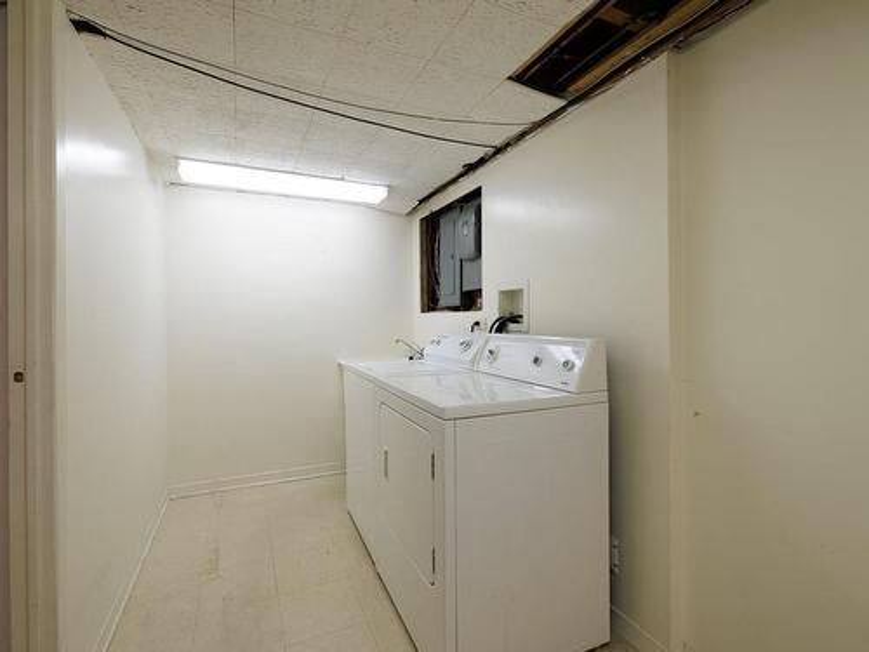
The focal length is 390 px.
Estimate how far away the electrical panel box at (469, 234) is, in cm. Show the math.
Opposite edges: (469, 202), (468, 260)
True size ≈ 38.9 cm
Apparent size = √((469 - 468)² + (260 - 202)²) = 58 px
Distance = focal length × true size / apparent size = 390 × 38.9 / 58 = 261.6 cm
